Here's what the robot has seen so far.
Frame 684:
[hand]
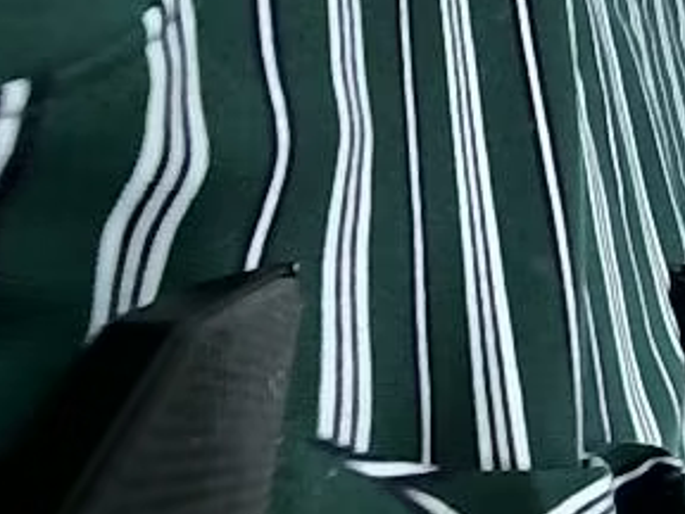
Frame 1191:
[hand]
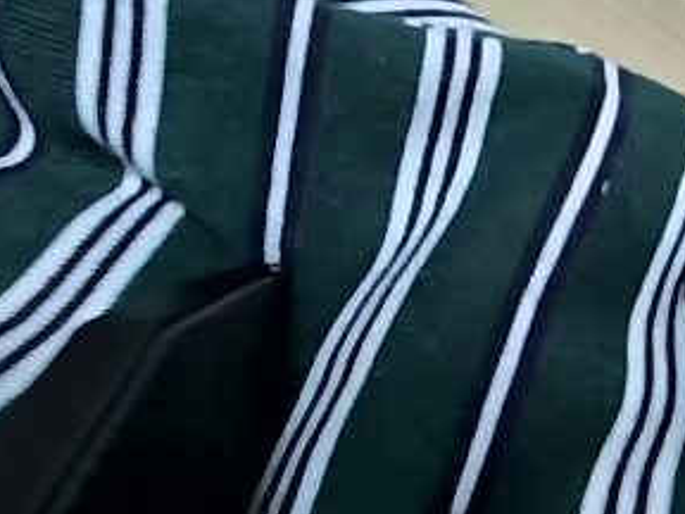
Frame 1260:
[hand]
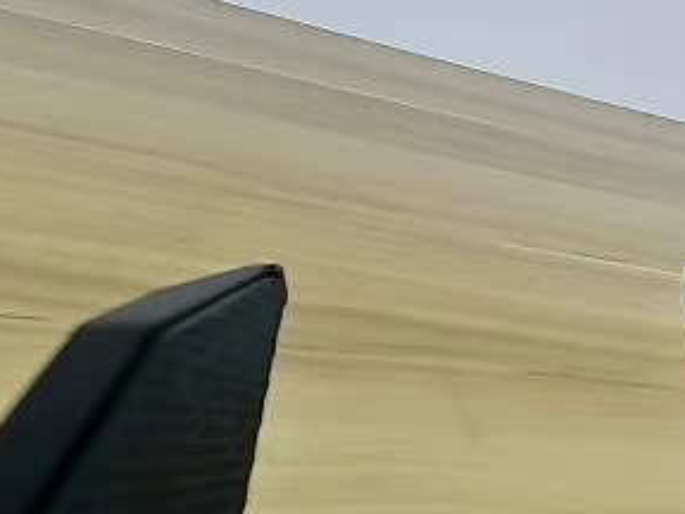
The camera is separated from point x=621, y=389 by 23.9 centimeters.
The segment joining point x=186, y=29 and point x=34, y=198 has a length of 28.4 centimeters.
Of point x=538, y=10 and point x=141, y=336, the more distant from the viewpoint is point x=538, y=10.
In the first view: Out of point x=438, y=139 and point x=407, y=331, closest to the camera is point x=407, y=331.
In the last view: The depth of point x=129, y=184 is 30.4 centimeters.
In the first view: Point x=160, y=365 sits 7.3 centimeters from the camera.
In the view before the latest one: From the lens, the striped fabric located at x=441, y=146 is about 10.5 centimeters away.
